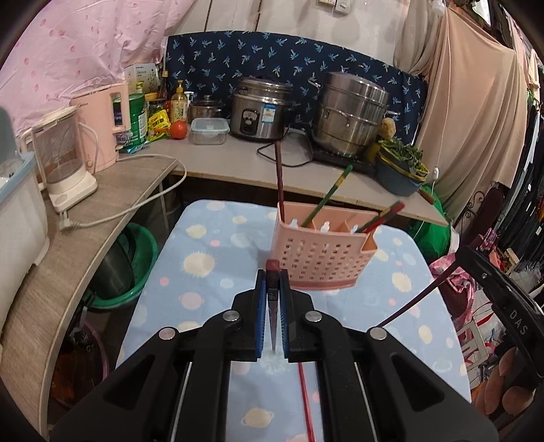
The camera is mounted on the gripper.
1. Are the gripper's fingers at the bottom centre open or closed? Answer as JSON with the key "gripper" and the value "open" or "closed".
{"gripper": "closed"}
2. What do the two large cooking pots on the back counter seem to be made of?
They seem to be made of shiny metal.
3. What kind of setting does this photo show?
It shows a kitchen-like area with counters holding pots, bottles and appliances.
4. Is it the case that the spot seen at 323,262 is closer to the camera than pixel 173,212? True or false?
true
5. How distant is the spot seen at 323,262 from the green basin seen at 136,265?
approx. 61.6 centimeters
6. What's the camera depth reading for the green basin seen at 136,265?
approx. 59.6 centimeters
